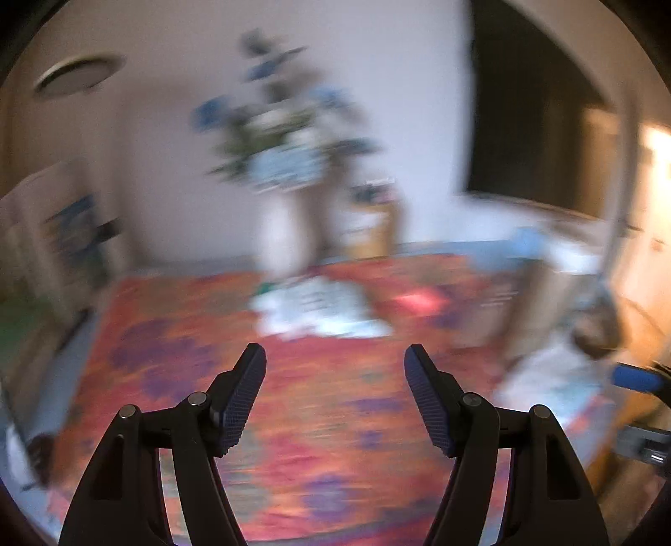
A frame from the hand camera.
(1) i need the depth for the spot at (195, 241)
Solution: Its depth is about 0.481 metres.
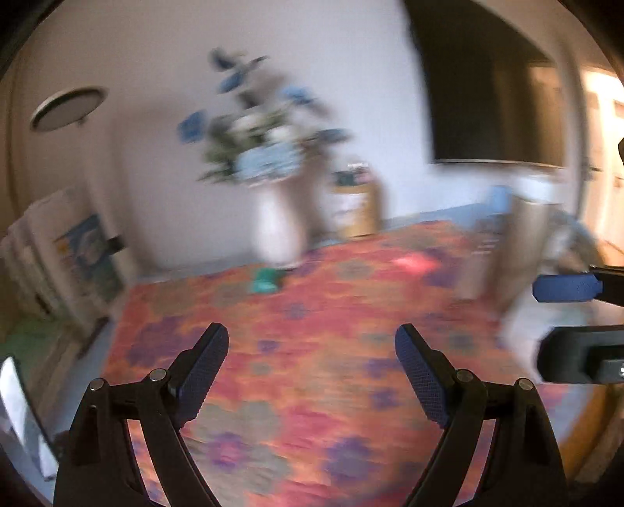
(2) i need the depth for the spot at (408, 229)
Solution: Its depth is about 0.498 metres.
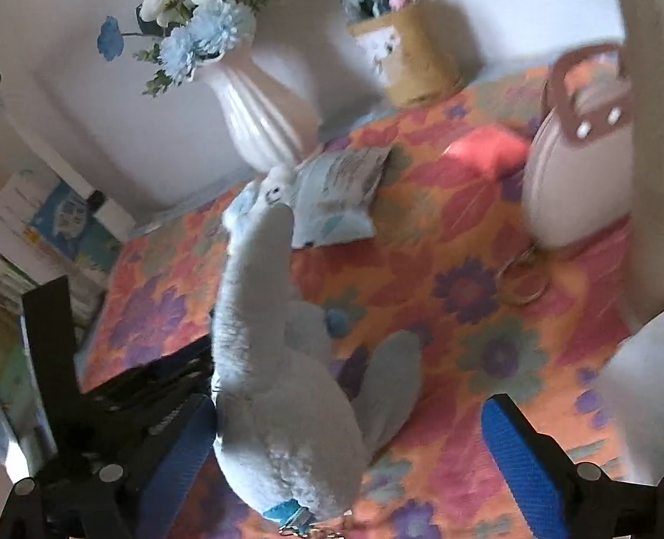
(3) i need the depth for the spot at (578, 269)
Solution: Its depth is about 0.156 metres.
